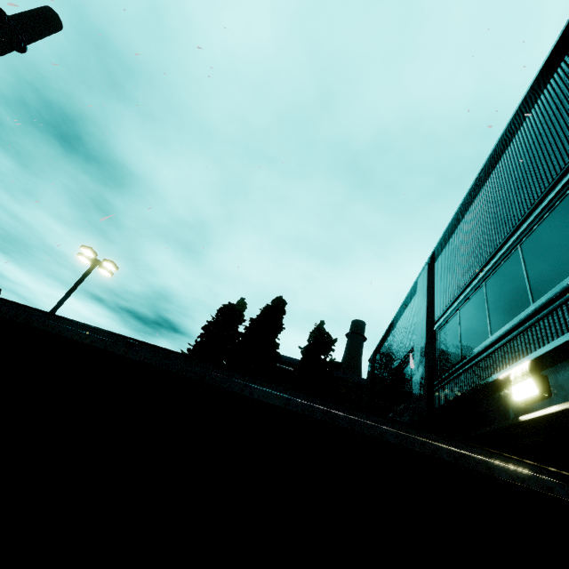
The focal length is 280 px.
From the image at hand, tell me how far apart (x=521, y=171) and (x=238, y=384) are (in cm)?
646

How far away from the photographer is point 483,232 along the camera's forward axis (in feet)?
21.1

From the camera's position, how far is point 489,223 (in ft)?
20.5

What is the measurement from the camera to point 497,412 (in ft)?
14.6

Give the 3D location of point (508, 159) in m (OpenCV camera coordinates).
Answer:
(4.77, -2.65, 6.04)

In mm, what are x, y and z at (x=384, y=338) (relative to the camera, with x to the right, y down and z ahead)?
(4960, 2668, 14109)

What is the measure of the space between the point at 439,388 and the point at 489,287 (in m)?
2.62

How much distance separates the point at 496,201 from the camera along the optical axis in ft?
20.2

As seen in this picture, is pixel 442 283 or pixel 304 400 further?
pixel 442 283

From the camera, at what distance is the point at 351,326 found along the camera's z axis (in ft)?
155

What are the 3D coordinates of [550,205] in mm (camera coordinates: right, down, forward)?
(4179, -1235, 4465)

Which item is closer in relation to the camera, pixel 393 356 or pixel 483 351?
pixel 483 351

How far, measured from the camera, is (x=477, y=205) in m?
7.07

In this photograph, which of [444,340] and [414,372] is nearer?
[444,340]

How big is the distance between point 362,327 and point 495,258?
1669 inches

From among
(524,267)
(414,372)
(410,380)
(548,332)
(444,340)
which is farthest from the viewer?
(410,380)

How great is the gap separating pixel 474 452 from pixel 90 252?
18353 millimetres

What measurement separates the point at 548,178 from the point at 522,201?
617mm

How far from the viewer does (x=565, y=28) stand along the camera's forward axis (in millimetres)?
4660

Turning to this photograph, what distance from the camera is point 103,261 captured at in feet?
52.9

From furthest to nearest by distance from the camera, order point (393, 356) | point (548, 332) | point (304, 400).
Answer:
1. point (393, 356)
2. point (548, 332)
3. point (304, 400)

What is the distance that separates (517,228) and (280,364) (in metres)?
33.9

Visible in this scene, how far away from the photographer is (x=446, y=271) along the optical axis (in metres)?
8.14
